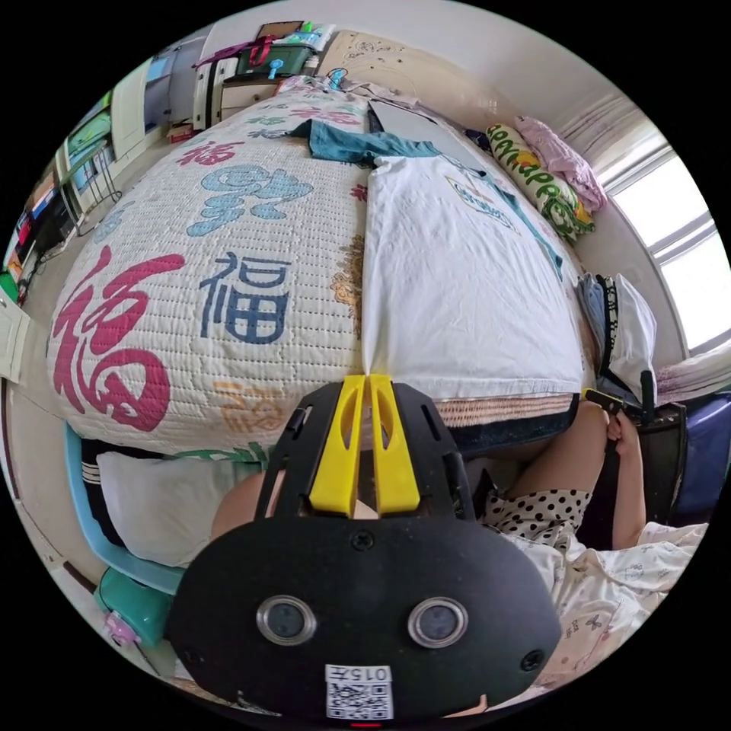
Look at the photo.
From the camera, how far is pixel (501, 374)? Report lengths in m.
Answer: 0.324 m
Out of pixel (205, 418) and pixel (429, 339), which one is the farther away?
Answer: pixel (429, 339)
i need the depth for pixel (261, 370)
Report lengths in m.
Answer: 0.217 m
Camera distance of pixel (391, 263)? Report lengths in m.
Answer: 0.293 m
